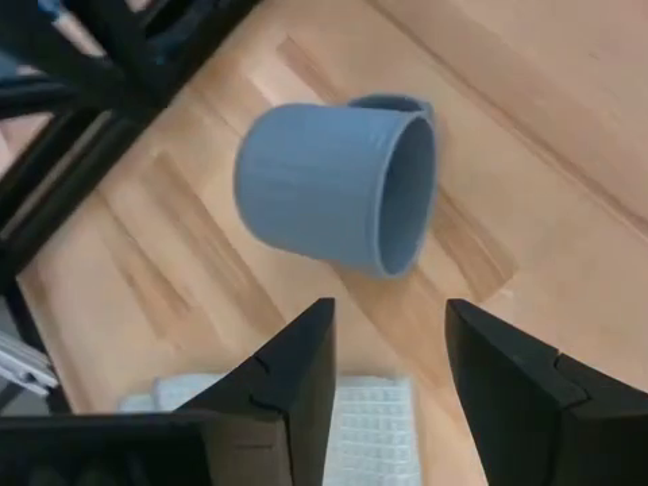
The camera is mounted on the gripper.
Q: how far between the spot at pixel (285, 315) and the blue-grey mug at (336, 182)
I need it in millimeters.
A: My estimate is 120 mm.
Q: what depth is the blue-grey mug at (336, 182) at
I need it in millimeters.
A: Somewhere near 199 mm.
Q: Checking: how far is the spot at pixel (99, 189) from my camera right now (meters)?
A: It's about 0.383 m away.
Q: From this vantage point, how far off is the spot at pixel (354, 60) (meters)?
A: Close to 0.299 m.
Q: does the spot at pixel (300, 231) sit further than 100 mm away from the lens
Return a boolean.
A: true
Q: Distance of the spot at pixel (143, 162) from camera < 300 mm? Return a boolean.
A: false
